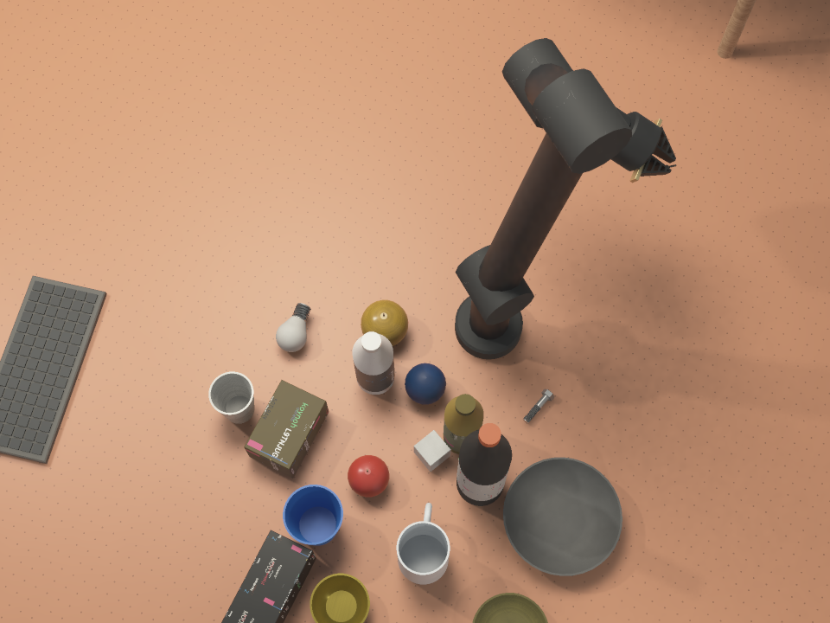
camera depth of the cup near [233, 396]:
1.94 m
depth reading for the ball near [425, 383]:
1.88 m
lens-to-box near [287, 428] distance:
1.86 m
